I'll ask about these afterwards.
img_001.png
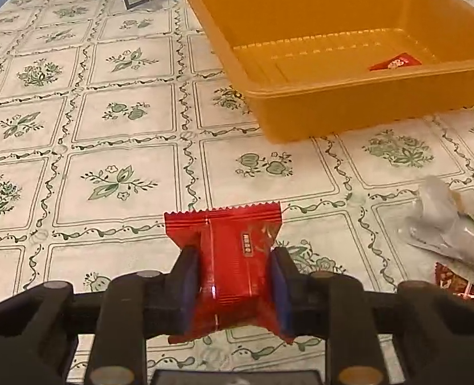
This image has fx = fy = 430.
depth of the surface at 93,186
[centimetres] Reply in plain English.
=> I'd say 27.7 centimetres.
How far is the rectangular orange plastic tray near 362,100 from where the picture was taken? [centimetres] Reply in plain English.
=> The camera is 27.8 centimetres from the rectangular orange plastic tray near 362,100.
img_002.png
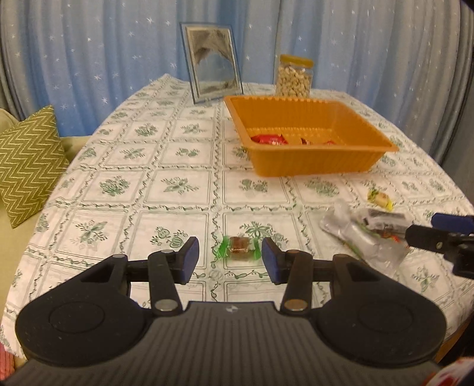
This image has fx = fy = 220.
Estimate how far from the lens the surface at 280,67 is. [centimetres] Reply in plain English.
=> Depth: 52.7 centimetres.
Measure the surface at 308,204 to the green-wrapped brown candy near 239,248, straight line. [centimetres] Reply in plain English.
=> About 12.0 centimetres, straight-line.
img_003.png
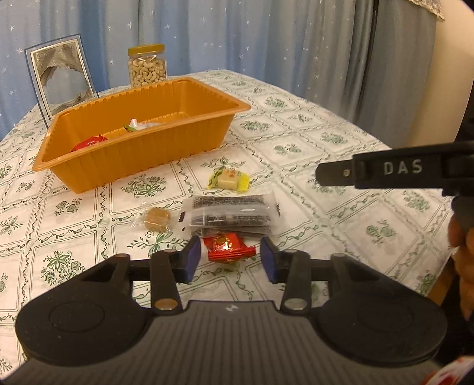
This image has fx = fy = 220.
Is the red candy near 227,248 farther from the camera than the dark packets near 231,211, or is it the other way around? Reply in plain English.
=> The dark packets are more distant.
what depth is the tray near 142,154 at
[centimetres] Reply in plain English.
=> Close to 23.7 centimetres.
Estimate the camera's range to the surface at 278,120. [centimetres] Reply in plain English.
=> That's 38.4 centimetres.
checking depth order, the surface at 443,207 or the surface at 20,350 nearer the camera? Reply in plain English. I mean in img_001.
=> Closer: the surface at 20,350
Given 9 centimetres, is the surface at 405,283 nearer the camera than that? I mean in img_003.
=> no
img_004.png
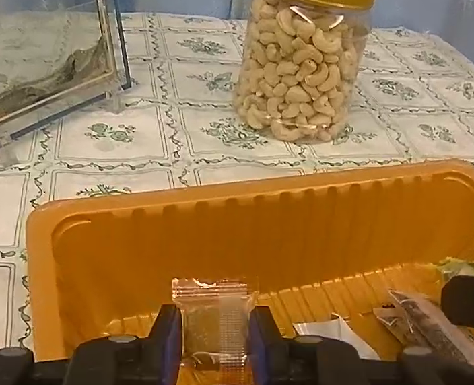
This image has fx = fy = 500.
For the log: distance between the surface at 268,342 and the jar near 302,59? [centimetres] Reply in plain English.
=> 29.1 centimetres
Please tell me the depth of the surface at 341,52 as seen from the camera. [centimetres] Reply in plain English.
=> 37.0 centimetres.
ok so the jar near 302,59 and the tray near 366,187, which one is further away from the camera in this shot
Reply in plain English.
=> The jar is further away.
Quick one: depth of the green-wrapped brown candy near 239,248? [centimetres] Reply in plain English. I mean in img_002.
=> About 20.3 centimetres.
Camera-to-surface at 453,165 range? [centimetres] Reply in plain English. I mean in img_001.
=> Roughly 28.3 centimetres from the viewpoint.
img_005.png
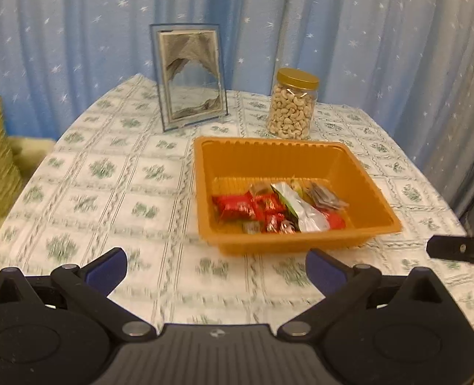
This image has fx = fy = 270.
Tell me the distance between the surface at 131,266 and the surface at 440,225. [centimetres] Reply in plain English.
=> It's about 53.8 centimetres.
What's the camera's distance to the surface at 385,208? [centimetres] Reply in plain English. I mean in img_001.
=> Approximately 25.8 centimetres.
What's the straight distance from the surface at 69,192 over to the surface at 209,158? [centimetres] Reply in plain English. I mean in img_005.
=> Roughly 23.3 centimetres in a straight line.
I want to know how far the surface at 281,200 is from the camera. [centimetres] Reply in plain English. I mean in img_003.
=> It's about 22.6 centimetres away.
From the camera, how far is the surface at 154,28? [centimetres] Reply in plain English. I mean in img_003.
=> Maybe 60.6 centimetres.
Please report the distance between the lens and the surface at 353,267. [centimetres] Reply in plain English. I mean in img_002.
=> It's 7.9 centimetres away.
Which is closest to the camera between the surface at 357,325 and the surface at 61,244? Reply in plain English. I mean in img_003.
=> That would be the surface at 357,325.
